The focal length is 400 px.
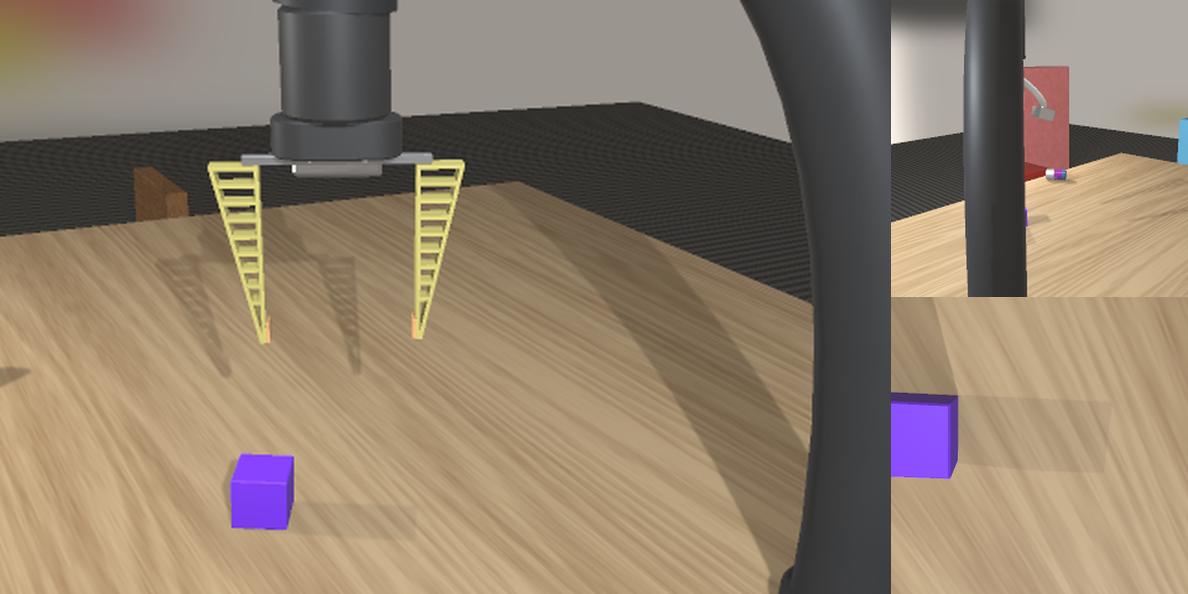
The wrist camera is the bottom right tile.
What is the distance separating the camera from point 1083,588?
282mm

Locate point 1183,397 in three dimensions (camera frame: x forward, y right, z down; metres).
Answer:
(0.256, 0.089, -0.029)

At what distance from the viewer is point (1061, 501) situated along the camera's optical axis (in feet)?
0.87

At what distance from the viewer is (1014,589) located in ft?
0.91

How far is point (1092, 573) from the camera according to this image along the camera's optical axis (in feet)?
0.92

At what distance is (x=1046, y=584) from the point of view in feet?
0.92

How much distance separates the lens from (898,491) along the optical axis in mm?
255

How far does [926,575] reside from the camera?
270mm

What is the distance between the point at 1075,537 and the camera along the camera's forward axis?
272 mm

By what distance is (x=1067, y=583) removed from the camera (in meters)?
0.28
